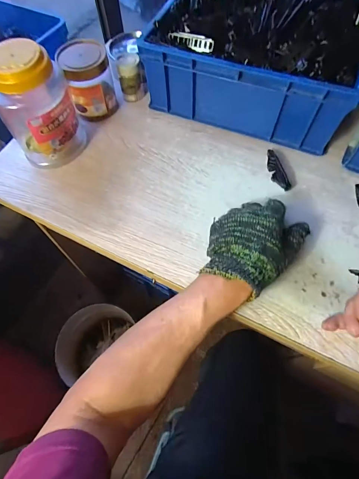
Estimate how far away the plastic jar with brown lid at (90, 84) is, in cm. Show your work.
Edge pixels: (73, 39), (107, 118)
Real span ~ 15.3 cm
Span in pixels = sqrt((107 - 73)**2 + (118 - 39)**2) = 86 px
Focal length ~ 290 px
Distance = focal length * real span / span in pixels = 290 * 15.3 / 86 = 51.6 cm
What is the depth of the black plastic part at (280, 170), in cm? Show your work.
Edge pixels: (268, 149), (286, 191)
Real span ~ 7.4 cm
Span in pixels = sqrt((286 - 268)**2 + (191 - 149)**2) = 46 px
Distance = focal length * real span / span in pixels = 290 * 7.4 / 46 = 46.7 cm
